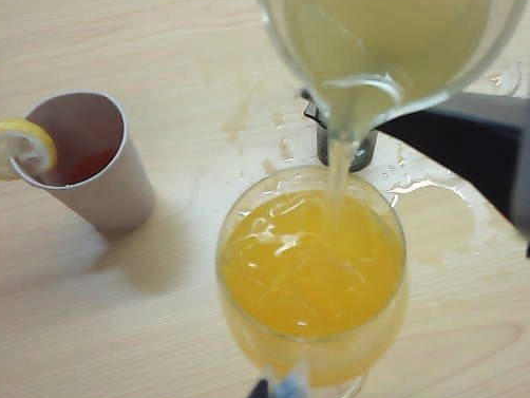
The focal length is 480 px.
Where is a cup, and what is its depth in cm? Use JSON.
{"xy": [97, 177], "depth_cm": 29.5}
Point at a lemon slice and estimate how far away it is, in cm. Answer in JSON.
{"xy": [18, 138], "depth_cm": 30.0}
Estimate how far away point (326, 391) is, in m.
0.33
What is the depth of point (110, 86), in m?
0.45
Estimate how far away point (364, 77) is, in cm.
12.5
